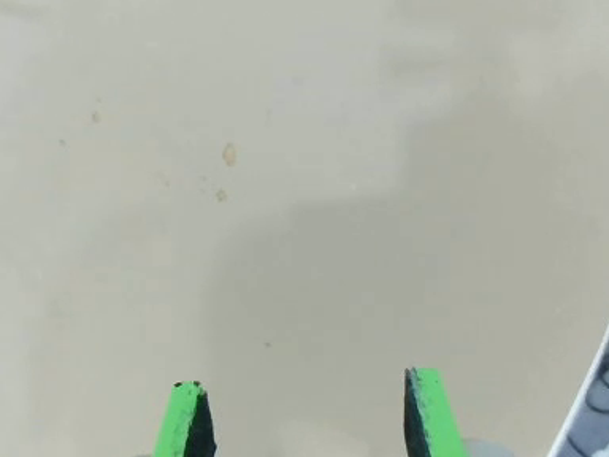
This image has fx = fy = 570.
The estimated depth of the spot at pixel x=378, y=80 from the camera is 270mm.
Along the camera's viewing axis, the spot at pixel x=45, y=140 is 301mm out.
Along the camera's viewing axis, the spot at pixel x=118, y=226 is 311mm out.
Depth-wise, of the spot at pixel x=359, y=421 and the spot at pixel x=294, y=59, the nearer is the spot at pixel x=294, y=59.
